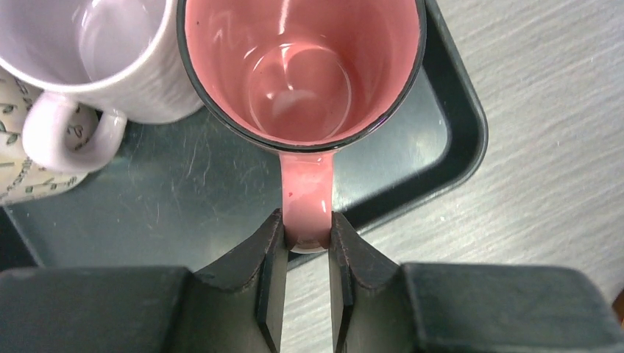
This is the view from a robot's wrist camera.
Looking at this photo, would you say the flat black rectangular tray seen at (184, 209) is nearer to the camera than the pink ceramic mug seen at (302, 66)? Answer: nope
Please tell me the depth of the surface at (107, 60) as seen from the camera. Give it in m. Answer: 0.213 metres, roughly.
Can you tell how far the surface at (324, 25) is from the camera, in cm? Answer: 14.8 centimetres, roughly.
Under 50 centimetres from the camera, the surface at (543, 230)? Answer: yep
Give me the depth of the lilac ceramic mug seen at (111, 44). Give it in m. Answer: 0.213 metres.
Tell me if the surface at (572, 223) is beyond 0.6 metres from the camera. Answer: nope
